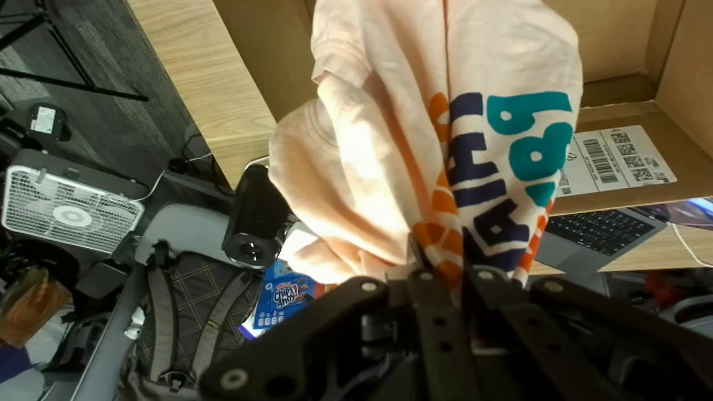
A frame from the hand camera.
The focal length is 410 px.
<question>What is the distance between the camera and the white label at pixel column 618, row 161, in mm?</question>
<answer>492</answer>
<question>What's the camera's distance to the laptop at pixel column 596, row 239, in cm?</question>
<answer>86.6</answer>
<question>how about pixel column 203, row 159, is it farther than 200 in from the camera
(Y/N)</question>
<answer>N</answer>
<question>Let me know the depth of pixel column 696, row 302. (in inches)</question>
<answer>71.4</answer>
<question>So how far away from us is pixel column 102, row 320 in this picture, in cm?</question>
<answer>188.5</answer>
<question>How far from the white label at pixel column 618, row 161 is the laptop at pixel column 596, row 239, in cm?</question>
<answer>44.0</answer>
